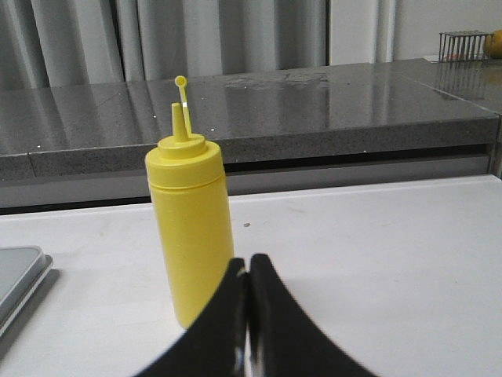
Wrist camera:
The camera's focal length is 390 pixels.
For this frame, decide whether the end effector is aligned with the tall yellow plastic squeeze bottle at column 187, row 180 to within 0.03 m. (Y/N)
N.
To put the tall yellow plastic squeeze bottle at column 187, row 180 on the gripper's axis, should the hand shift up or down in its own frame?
Down.
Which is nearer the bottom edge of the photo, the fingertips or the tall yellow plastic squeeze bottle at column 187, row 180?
The fingertips.
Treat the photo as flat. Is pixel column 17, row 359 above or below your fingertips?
Below.
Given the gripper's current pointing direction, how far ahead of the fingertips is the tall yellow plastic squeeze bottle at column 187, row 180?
17.4 cm.
